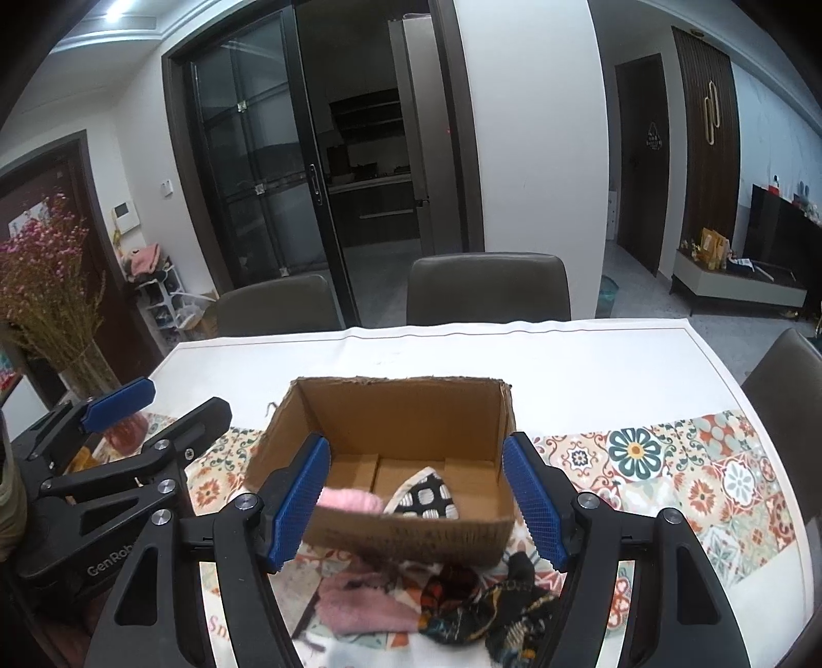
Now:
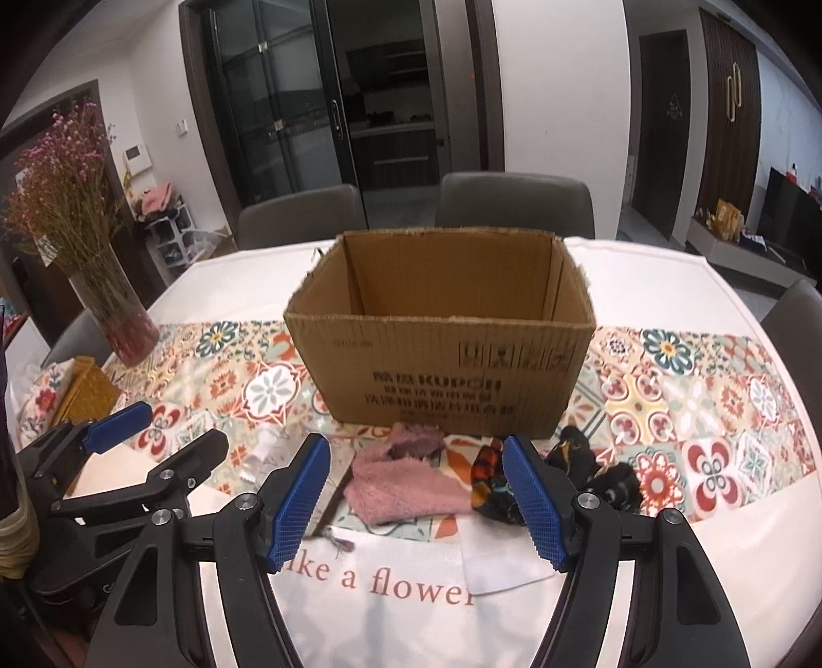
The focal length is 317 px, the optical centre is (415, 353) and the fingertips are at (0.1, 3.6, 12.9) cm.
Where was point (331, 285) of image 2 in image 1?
[288, 434]
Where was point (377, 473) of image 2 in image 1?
[339, 599]
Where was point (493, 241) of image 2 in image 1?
[440, 389]
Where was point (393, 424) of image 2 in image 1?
[353, 555]
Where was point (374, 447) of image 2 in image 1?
[335, 578]
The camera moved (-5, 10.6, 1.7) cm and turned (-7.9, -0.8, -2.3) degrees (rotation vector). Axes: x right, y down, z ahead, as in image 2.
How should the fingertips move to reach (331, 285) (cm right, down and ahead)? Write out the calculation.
Match in image 1: (288, 434)
Lens distortion: too large to triangulate
Estimated depth ~ 30.6 cm
Right of the camera ~ -8.5 cm
Down from the camera ~ -6.8 cm
From the fingertips = (right, down, depth) - fingertips = (-8.5, -6.8, 30.6) - (0.1, 3.6, 12.9) = (-8.6, -10.4, 17.7) cm
If I closed now, would that point be between the fingertips? no
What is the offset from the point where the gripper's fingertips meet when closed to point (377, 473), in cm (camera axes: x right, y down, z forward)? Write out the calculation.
Match in image 1: (339, 599)
Lens distortion: too large to triangulate
Estimated depth ~ 25.8 cm
Right of the camera ~ -3.3 cm
Down from the camera ~ 10.3 cm
From the fingertips = (right, down, depth) - fingertips = (-3.3, 10.3, 25.8) - (0.1, 3.6, 12.9) = (-3.4, 6.7, 12.9) cm
If I closed now, would that point be between the fingertips? no
